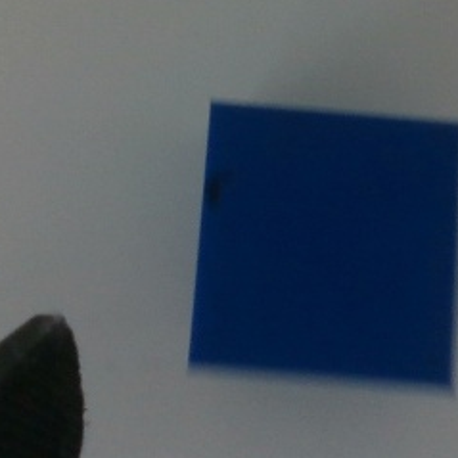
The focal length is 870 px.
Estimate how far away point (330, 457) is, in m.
0.211
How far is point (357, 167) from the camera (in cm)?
16.7
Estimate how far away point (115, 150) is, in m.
0.218
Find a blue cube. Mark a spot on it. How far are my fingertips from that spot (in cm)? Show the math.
Where the fingertips would meet: at (345, 377), depth: about 11.9 cm
Blue cube: at (328, 230), depth: about 16.5 cm
Ahead = object depth - fingertip depth = 16.5 - 11.9 = 4.6 cm
Right of the fingertips: about -0.1 cm
Down from the fingertips: about -1.5 cm
Distance = sqrt(ahead^2 + right^2 + down^2) = sqrt(4.6^2 + (-0.1)^2 + (-1.5)^2) = 4.8 cm
